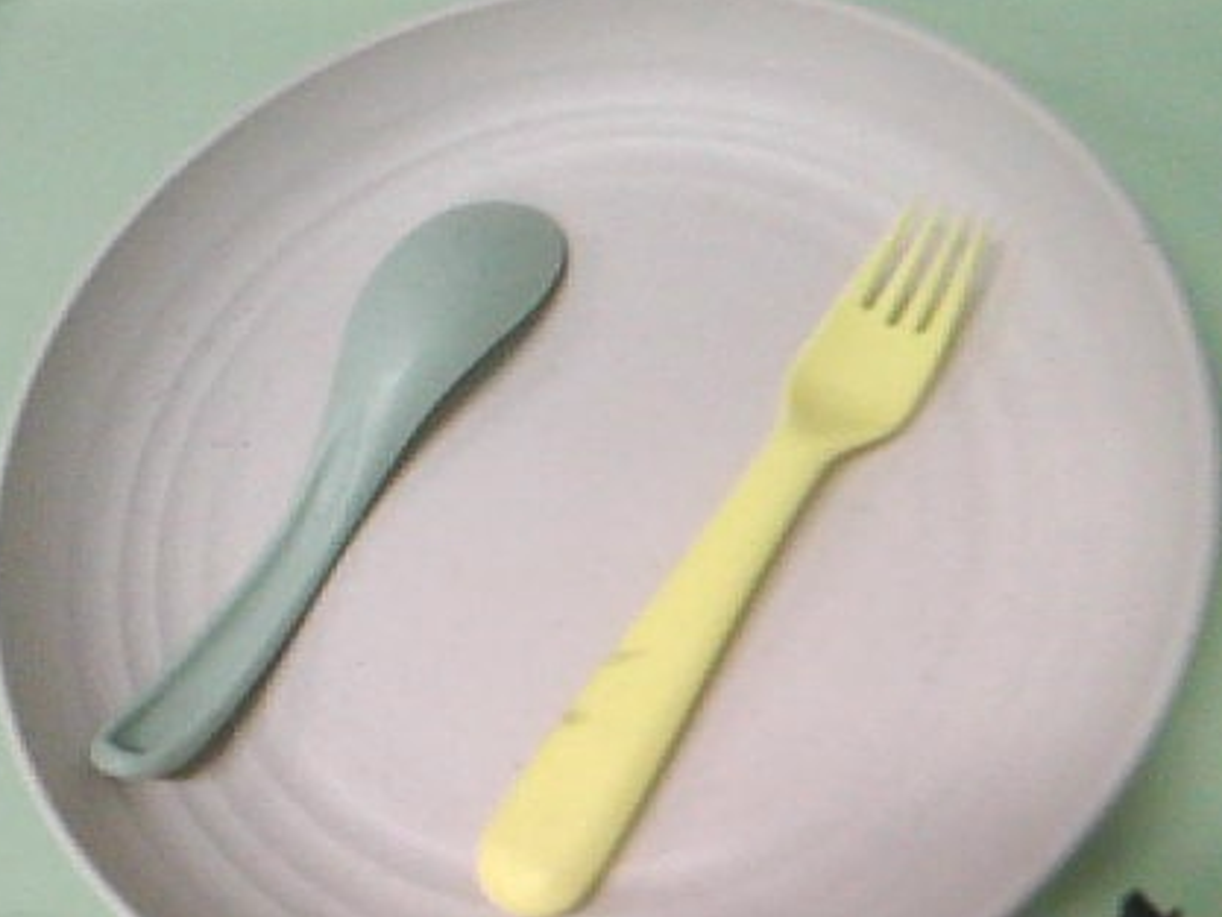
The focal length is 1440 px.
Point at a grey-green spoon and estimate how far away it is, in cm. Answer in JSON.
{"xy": [338, 484], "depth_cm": 28.9}
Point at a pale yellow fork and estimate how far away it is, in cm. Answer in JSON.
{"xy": [716, 613], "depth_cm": 26.5}
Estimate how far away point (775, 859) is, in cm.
25.4
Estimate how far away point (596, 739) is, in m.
0.258
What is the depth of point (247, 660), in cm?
27.8
